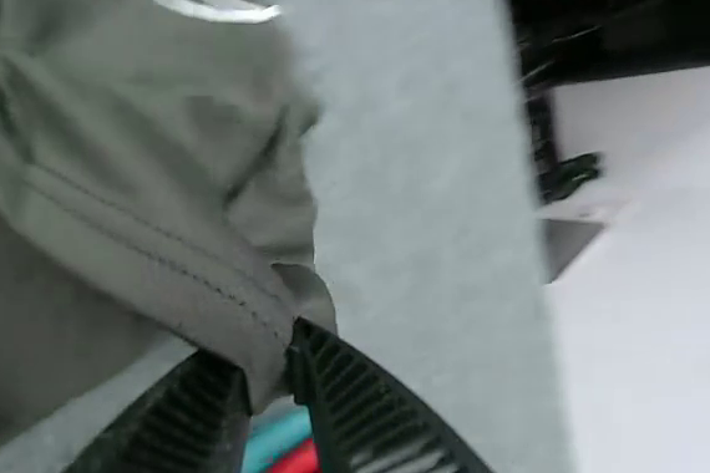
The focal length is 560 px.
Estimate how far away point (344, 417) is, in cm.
9.9
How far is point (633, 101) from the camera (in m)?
1.390
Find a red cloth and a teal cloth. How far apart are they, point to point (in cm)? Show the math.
Red cloth: at (298, 468), depth ~ 27.9 cm
Teal cloth: at (275, 438), depth ~ 29.3 cm
Gap across the image ~ 1.6 cm
Depth gap = 29.3 - 27.9 = 1.4 cm
Distance = sqrt(gap across the image**2 + depth gap**2) = sqrt(1.6**2 + 1.4**2) = 2.1 cm
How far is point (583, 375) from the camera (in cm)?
85.4
